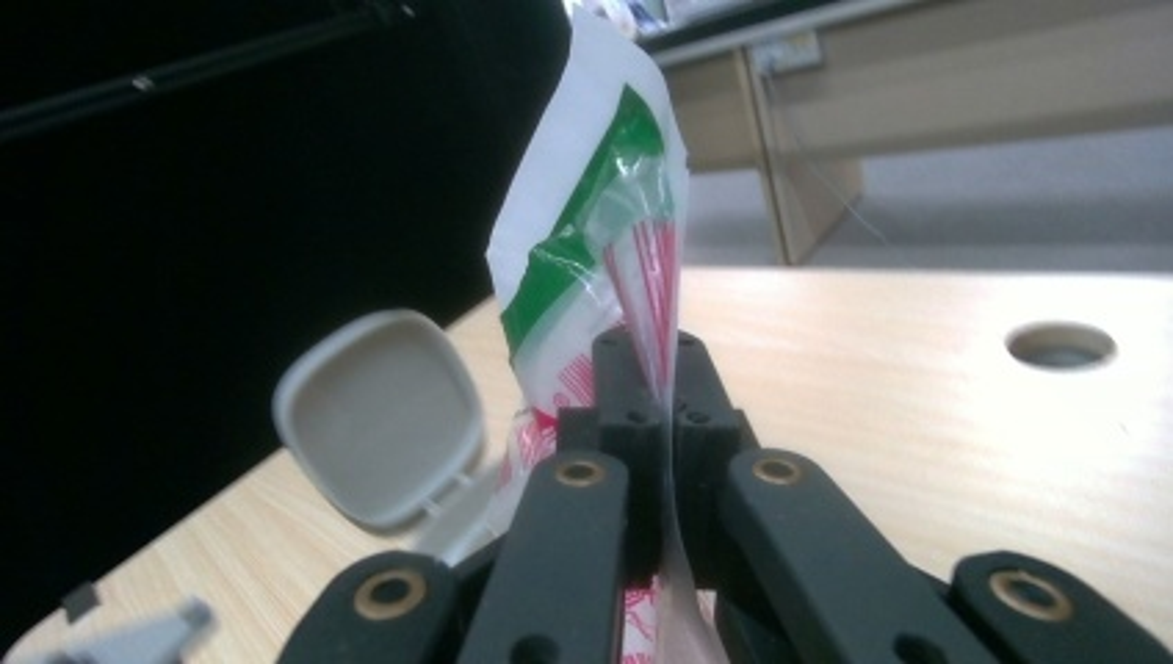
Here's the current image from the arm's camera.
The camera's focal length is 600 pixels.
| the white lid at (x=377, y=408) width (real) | 0.07 m |
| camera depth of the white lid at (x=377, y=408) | 0.24 m |
